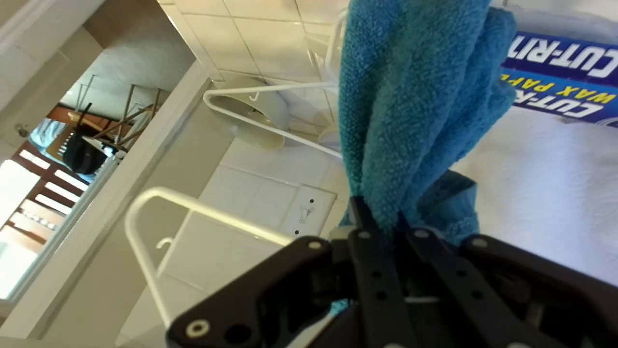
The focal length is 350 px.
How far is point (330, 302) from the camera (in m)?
0.124
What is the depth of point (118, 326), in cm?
59.0
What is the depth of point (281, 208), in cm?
60.9
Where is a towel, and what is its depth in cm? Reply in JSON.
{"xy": [410, 101], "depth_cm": 13.6}
